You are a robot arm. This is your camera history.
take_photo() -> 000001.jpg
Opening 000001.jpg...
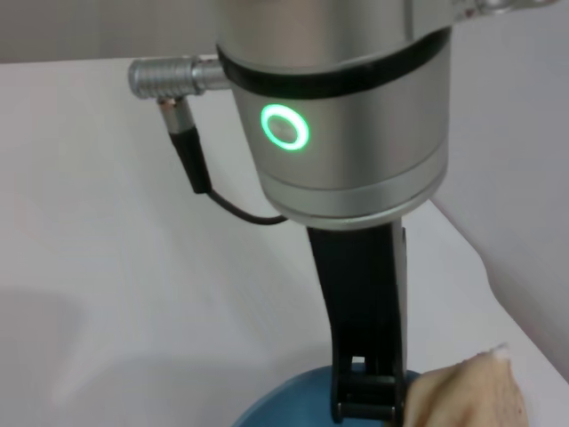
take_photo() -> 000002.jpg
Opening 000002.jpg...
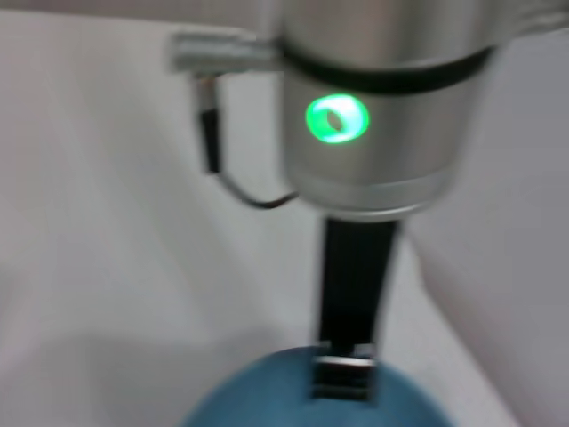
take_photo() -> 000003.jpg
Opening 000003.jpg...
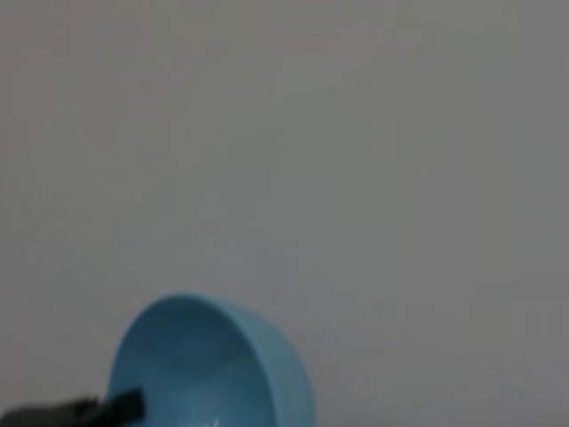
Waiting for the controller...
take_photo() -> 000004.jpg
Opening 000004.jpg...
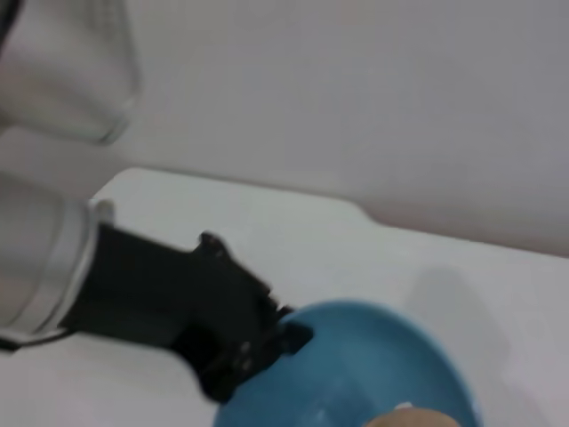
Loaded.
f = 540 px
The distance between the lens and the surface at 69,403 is 46.2 cm.
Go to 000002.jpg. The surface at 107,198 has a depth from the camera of 42.2 cm.
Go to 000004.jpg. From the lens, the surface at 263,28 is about 45.2 cm away.
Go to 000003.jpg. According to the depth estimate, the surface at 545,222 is 36.1 cm from the camera.
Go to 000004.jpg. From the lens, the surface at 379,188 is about 52.7 cm away.
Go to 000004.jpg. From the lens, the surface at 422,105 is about 43.1 cm away.
